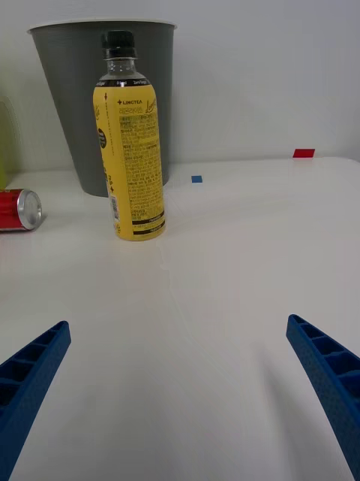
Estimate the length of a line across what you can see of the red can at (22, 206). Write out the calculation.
True span ≈ 5.1 cm
Opposite edges: (22, 189), (22, 231)
Span in the image = 231 − 189 = 42 px
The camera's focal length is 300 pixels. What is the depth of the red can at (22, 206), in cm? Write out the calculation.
Depth = focal length × true span ÷ span in the image = 300 × 5.1 ÷ 42 = 36.4 cm
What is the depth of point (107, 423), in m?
0.17
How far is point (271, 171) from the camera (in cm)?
55.5
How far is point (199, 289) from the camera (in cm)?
27.3
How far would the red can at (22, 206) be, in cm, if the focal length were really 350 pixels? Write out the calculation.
Depth = focal length × true span ÷ span in the image = 350 × 5.1 ÷ 42 = 42.5 cm
